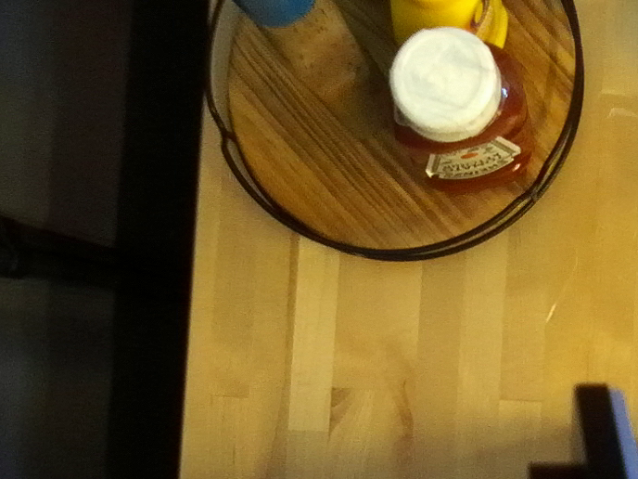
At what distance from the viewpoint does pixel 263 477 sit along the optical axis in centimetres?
65.8

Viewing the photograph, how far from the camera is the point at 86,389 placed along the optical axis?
2.830ft

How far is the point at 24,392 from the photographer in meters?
0.79

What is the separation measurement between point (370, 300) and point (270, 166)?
0.11m

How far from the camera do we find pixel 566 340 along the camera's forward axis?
618 millimetres

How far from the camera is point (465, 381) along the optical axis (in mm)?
632

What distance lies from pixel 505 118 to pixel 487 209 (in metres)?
0.11

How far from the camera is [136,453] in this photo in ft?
3.06

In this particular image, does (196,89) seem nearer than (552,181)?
No

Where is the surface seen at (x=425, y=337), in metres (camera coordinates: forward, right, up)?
(0.643, 0.071, -0.065)

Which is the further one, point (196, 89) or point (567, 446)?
point (196, 89)

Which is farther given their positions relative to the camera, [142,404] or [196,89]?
[196,89]

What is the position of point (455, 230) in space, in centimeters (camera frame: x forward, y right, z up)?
(62.4, 8.8, 0.6)

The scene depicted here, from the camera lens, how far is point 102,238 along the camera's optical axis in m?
0.91

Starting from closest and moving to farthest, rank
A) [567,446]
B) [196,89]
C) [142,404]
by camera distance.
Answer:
1. [567,446]
2. [142,404]
3. [196,89]

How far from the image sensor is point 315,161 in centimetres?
65.2

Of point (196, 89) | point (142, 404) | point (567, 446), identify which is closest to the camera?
point (567, 446)

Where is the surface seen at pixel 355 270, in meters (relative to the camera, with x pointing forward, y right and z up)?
(0.662, 0.026, -0.021)

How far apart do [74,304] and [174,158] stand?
194 millimetres

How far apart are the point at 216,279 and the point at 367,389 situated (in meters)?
0.13

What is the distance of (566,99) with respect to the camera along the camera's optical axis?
2.020ft

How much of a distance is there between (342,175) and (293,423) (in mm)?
168

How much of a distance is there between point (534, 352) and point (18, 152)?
0.43 meters
